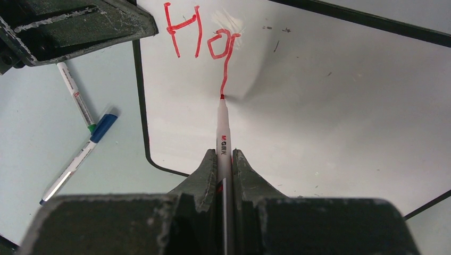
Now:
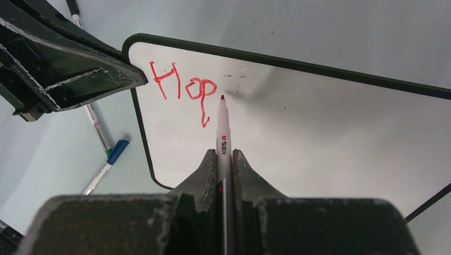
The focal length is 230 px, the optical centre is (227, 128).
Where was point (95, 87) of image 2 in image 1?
[87, 36]
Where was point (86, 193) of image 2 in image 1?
[64, 176]
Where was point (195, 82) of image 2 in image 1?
[222, 35]
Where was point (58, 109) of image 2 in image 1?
[34, 62]
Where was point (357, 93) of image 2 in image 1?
[424, 56]
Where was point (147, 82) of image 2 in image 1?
[157, 32]
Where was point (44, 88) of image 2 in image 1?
[13, 29]
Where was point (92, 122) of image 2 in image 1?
[71, 92]
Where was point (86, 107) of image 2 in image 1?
[63, 73]
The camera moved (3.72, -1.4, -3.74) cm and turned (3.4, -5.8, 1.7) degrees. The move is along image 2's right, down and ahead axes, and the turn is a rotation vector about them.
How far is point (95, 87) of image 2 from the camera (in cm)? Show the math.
Same point in image 1: (87, 36)
Lens distortion: small
With the camera's turn undone = (87, 36) rotated by (-3.4, 5.8, -1.7) degrees = (117, 59)
Disparity in y = 59 − 87 = -28 px
Pixels from centre = 59 − 128 = -69 px
Depth = (focal length × move down − pixels from centre × move ahead) / disparity = (230 × (-1.4) − (-69) × (-3.74)) / (-28) = (-322 − 258.06) / (-28) = -580.06 / (-28) = 20.7 cm
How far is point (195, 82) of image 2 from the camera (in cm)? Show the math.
Same point in image 1: (222, 35)
Lens distortion: small
With the camera's turn undone = (222, 35) rotated by (-3.4, 5.8, -1.7) degrees = (243, 50)
Disparity in x = 243 − 195 = 48 px
Pixels from centre = 243 − 227 = 16 px
Depth = (focal length × move right − pixels from centre × move ahead) / disparity = (230 × 3.72 − 16 × (-3.74)) / 48 = (855.6 − (-59.84)) / 48 = 915.44 / 48 = 19.1 cm
